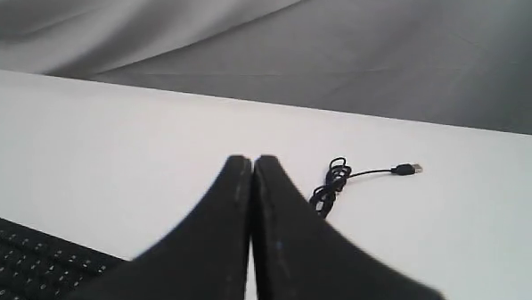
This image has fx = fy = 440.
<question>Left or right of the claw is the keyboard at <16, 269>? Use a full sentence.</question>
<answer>In the photo, the keyboard at <16, 269> is found to the left of the gripper.</answer>
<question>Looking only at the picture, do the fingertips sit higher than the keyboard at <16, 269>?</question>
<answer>Yes.</answer>
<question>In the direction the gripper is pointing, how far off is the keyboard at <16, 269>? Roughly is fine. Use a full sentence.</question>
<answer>Ignoring sideways offset, the keyboard at <16, 269> is ahead of the fingertips along the approach axis by 9 in.</answer>
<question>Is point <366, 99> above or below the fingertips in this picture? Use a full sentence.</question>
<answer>Point <366, 99> appears above the fingertips in the picture.</answer>
